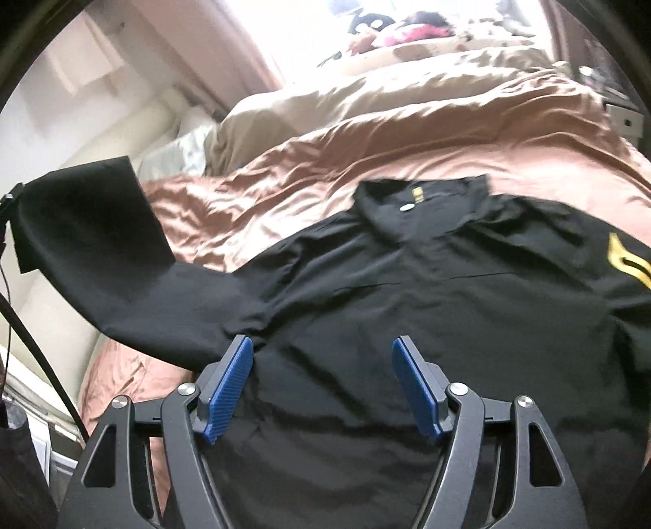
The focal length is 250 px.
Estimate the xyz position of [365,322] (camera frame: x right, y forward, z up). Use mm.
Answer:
(51, 279, -49)

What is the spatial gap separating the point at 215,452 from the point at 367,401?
20.4cm

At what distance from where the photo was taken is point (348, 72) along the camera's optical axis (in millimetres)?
1018

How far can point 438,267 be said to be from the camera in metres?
0.278

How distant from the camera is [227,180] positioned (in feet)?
2.412

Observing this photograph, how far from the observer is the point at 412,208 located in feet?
1.204

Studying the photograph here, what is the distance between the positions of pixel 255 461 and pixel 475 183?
1.538ft

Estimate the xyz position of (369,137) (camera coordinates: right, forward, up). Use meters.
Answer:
(0.110, 0.511, 0.317)

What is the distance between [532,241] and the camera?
8.99 inches

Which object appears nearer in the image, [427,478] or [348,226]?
[427,478]

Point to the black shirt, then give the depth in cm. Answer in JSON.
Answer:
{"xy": [407, 309], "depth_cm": 26.4}

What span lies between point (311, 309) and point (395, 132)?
430 millimetres

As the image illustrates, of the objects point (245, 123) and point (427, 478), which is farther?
point (245, 123)

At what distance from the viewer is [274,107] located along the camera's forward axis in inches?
29.98

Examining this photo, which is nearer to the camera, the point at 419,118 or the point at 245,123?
the point at 419,118

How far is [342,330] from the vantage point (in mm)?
287

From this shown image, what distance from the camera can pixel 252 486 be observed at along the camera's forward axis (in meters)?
0.200

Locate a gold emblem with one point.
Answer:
(627, 265)

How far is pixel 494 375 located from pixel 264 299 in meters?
0.308
